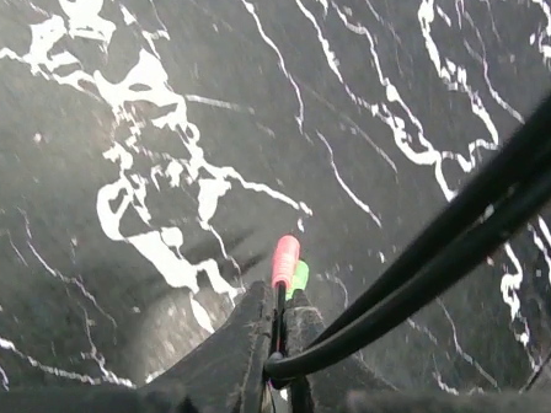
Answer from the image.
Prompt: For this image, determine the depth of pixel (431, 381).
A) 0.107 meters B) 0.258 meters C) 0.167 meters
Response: B

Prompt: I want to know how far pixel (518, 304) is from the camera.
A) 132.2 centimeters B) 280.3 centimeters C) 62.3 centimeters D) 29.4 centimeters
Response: D

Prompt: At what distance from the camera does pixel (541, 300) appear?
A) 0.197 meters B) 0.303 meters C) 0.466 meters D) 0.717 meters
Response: B

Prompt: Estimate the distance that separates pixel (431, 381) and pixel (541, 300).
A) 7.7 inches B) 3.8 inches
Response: B

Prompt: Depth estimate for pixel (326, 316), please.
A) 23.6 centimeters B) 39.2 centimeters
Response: A

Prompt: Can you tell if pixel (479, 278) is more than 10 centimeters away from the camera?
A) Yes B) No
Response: A

